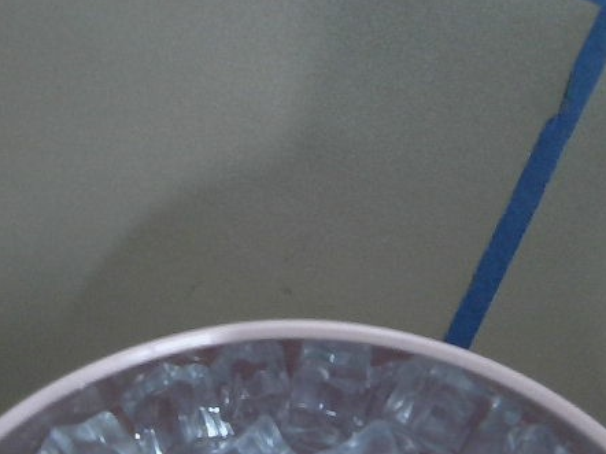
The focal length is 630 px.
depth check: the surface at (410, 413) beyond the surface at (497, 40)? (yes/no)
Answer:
no
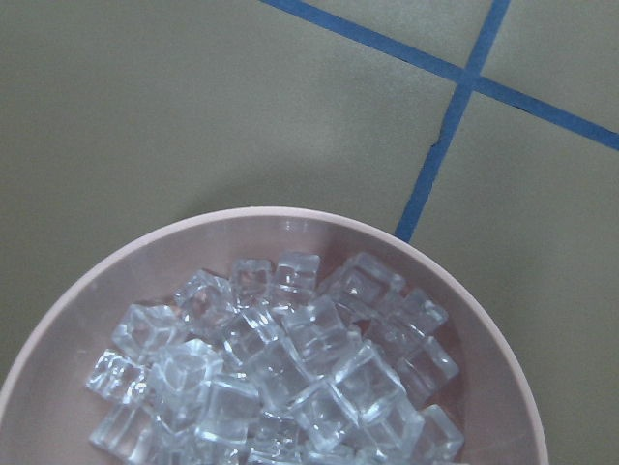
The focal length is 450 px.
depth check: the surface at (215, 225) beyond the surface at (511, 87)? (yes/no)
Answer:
no
